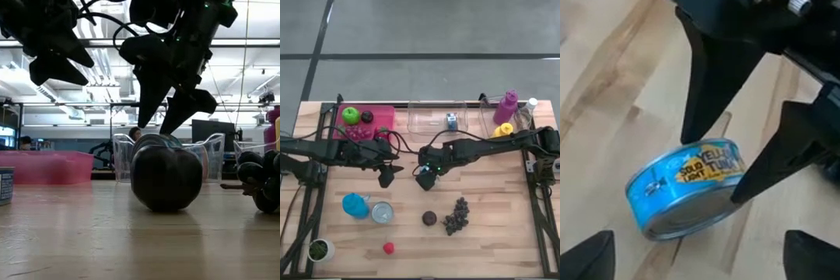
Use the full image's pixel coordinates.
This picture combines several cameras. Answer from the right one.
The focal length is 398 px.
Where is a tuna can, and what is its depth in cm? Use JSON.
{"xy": [684, 187], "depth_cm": 23.5}
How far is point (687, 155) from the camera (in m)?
0.242
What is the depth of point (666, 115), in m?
0.364
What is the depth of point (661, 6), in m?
0.445
